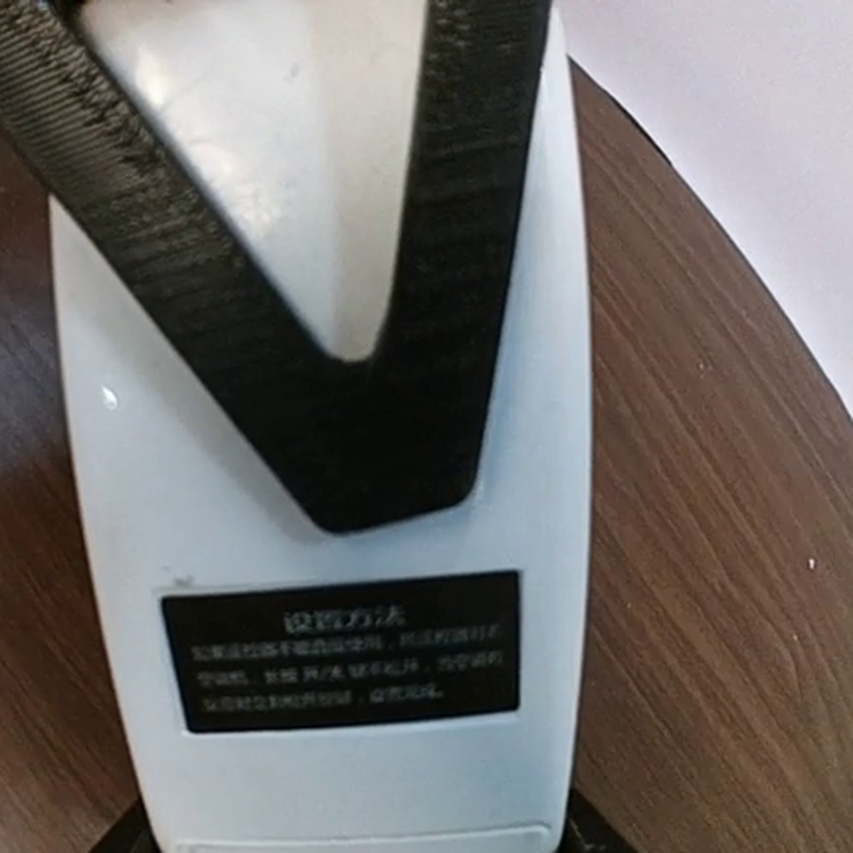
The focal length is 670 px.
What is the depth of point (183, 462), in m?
0.062
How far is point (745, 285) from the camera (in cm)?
41.3
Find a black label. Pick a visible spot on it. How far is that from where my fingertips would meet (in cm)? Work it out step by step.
Where the fingertips would meet: at (359, 830), depth ~ 9.2 cm
Black label: at (349, 656), depth ~ 6.7 cm
Ahead = object depth - fingertip depth = 6.7 - 9.2 = -2.5 cm
Right of the fingertips ~ -0.2 cm
Down from the fingertips ~ -3.6 cm
Distance = sqrt(ahead**2 + right**2 + down**2) = sqrt((-2.5)**2 + (-0.2)**2 + (-3.6)**2) = 4.4 cm
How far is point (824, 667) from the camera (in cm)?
31.9
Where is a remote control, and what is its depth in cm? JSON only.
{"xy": [349, 782], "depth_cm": 7.0}
